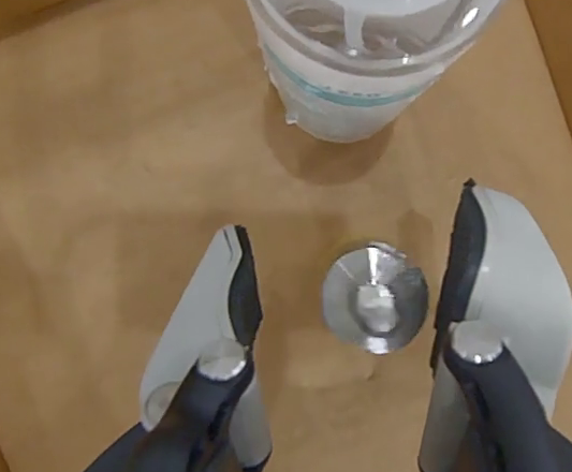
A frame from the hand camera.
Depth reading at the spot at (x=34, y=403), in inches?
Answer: 6.7 inches.
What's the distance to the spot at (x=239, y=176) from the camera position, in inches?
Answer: 6.3 inches.
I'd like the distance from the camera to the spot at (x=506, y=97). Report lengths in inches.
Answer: 6.0 inches.
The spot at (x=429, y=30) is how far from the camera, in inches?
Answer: 2.5 inches.
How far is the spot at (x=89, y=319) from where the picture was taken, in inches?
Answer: 6.6 inches.
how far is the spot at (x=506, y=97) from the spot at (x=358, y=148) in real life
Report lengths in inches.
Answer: 2.0 inches.
